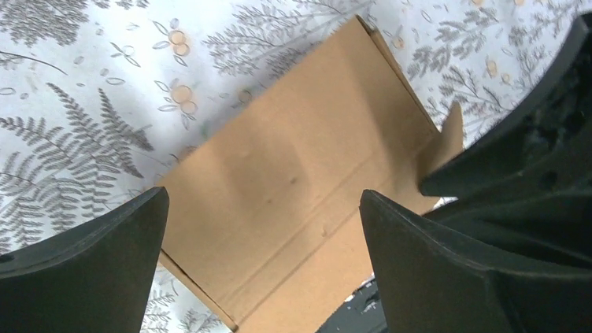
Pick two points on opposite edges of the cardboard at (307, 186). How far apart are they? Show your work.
True size ≈ 17.8 cm
Opposite edges: (198, 296), (408, 85)
Size in the image = √((408 - 198)² + (296 - 85)²) = 298 px
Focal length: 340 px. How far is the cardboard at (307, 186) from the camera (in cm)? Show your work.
Distance = focal length · true size / size in the image = 340 · 17.8 / 298 = 20.3 cm
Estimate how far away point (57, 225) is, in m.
0.21
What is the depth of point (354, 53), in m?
0.20
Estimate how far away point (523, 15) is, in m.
0.30
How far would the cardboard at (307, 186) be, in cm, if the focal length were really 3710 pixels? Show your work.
Distance = focal length · true size / size in the image = 3710 · 17.8 / 298 = 221.6 cm
